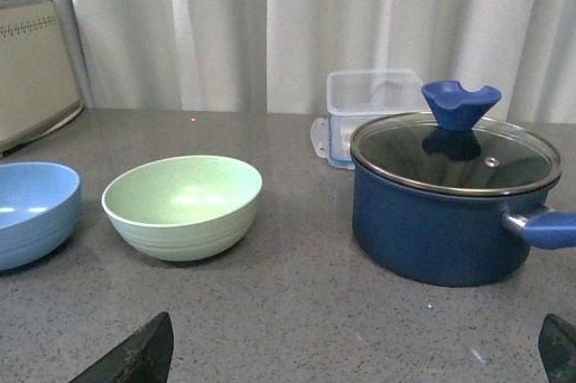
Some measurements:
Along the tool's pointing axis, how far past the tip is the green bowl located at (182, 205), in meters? 0.302 m
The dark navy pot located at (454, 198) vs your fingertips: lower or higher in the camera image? higher
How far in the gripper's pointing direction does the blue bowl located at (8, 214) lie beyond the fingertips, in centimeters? 29.3 cm
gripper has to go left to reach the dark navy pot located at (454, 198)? no
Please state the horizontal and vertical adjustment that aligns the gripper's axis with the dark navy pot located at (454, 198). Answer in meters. right: 0.087 m and down: 0.064 m
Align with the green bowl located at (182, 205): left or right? left
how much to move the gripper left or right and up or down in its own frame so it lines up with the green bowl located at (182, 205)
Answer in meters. left: 0.132 m and down: 0.128 m
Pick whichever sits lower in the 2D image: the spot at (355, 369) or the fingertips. the spot at (355, 369)
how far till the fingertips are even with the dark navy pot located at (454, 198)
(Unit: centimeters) 19.1 cm
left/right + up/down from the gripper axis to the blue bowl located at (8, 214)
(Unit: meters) left: 0.297 m and down: 0.133 m
